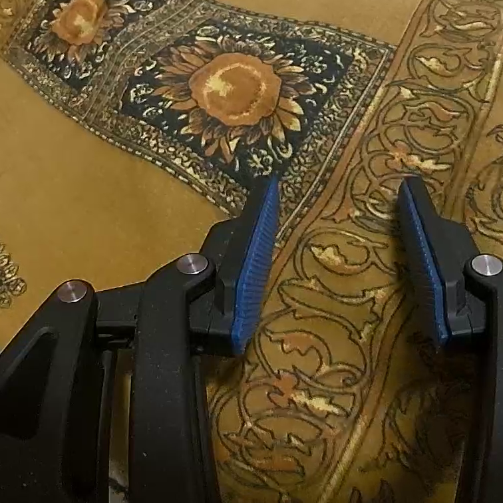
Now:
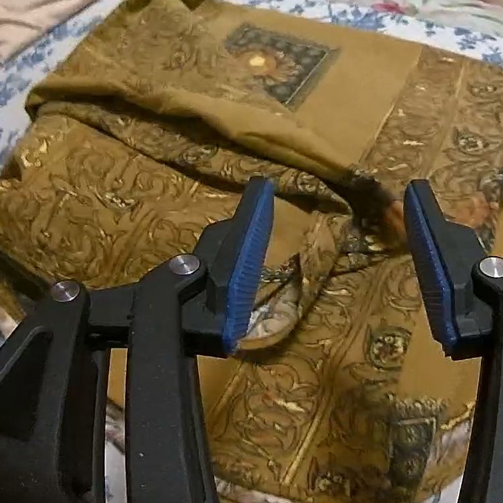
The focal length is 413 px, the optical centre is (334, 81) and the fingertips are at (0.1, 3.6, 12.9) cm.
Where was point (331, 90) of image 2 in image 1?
out of view
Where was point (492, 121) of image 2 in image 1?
out of view
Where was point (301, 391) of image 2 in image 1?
[335, 378]
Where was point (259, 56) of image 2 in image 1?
out of view
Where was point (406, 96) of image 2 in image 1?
out of view
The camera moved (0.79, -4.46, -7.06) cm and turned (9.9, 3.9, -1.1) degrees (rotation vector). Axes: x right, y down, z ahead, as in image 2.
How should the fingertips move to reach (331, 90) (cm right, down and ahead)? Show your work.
Same point in image 1: out of view, so can't triangulate
Estimated depth ≈ 31.2 cm
Right of the camera = (x - centre x) × depth / focal length = (331 - 334) × 31.2 / 413 = -0.2 cm
Down from the camera = (y - centre y) × depth / focal length = (90 - 81) × 31.2 / 413 = 0.7 cm
From the fingertips = (right, down, depth) - fingertips = (-0.2, 0.7, 31.2) - (0.1, 3.6, 12.9) = (-0.3, -2.9, 18.3) cm
Between the fingers? no
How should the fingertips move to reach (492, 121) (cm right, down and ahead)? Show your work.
Same point in image 1: out of view, so can't triangulate
Estimated depth ≈ 26.8 cm
Right of the camera ≈ 10.9 cm
Down from the camera ≈ 2.7 cm
From the fingertips = (right, down, depth) - fingertips = (10.9, 2.7, 26.8) - (0.1, 3.6, 12.9) = (10.8, -0.9, 13.9) cm
Between the fingers? no
